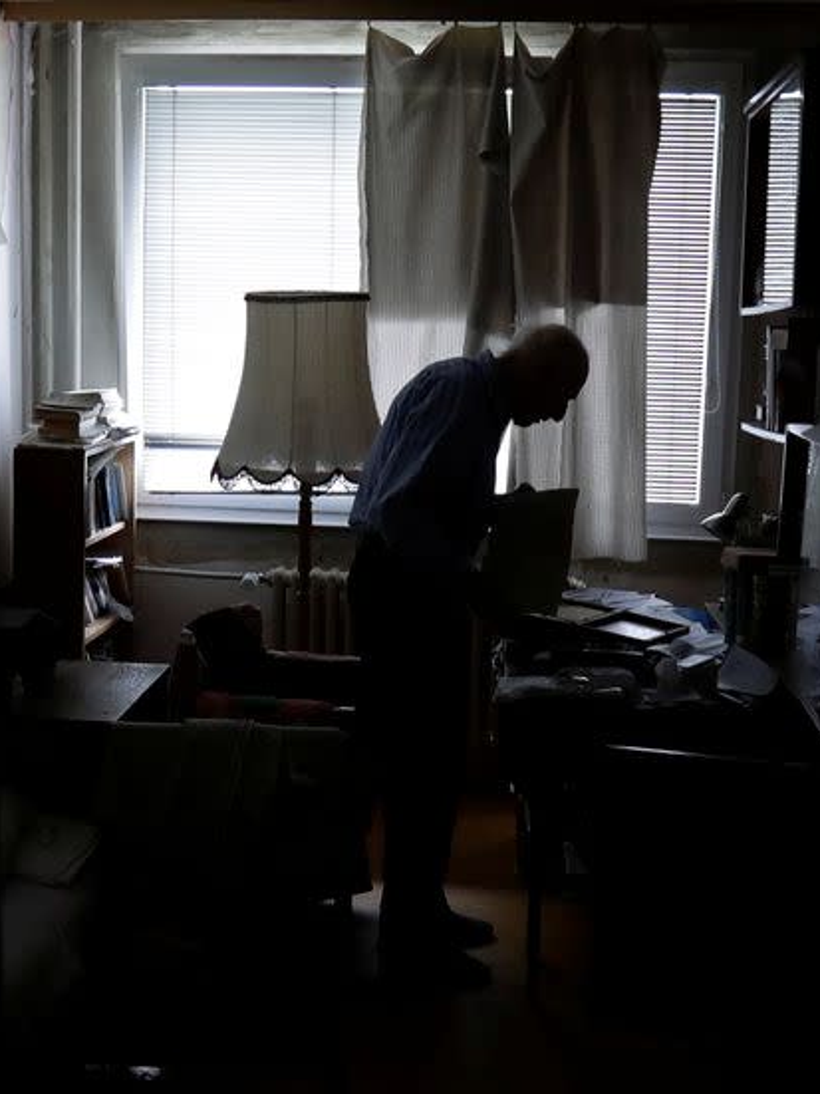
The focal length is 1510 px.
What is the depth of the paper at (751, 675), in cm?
303.5
